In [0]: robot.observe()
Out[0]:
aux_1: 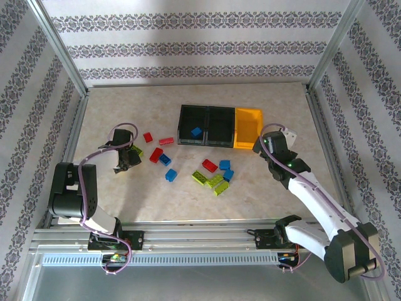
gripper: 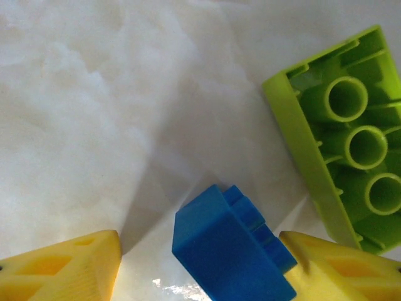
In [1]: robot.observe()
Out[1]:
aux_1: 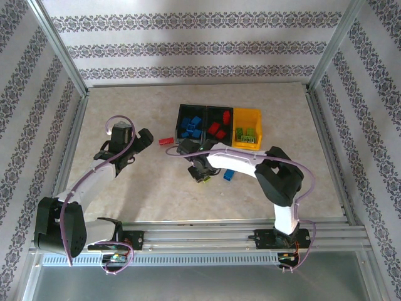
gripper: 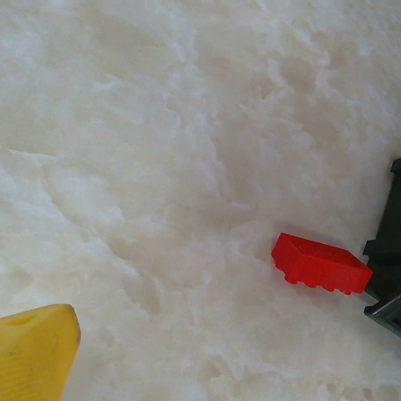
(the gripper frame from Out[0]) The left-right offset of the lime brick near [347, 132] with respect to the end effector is five centimetres right.
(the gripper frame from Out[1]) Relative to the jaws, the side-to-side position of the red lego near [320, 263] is five centimetres right.
